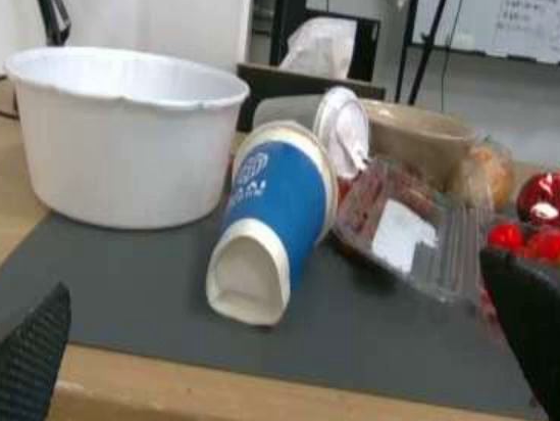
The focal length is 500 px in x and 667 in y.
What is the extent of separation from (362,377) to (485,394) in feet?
0.237

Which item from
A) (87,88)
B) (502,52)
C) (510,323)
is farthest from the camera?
(502,52)

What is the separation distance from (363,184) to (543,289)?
36.9 centimetres

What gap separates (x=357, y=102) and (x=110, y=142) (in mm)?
306

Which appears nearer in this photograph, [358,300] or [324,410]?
[324,410]

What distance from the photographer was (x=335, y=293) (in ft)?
1.217

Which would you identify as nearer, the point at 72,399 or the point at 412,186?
the point at 72,399

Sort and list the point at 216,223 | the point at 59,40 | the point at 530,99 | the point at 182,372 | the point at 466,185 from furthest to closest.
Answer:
the point at 530,99 → the point at 59,40 → the point at 466,185 → the point at 216,223 → the point at 182,372

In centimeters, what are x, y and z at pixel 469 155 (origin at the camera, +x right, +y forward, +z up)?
(21.3, 58.5, 4.5)

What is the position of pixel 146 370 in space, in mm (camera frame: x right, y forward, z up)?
(-73, 263, -66)

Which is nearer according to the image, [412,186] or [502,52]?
[412,186]

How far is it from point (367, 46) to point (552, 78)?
45.52 inches

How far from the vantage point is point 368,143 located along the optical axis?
0.589 m

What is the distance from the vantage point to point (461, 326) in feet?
1.186

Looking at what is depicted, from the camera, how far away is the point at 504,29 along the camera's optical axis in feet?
8.441

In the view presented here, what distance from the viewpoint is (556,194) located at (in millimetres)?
534

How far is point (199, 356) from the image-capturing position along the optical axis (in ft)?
0.920

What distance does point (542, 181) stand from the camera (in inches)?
21.55

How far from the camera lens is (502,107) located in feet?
9.778

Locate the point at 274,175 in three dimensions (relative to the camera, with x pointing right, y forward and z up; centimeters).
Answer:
(-0.4, 33.9, 1.7)

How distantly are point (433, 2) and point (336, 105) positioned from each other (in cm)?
215.4

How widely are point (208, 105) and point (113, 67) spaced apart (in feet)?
0.660

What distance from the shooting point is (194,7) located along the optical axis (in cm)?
76.4
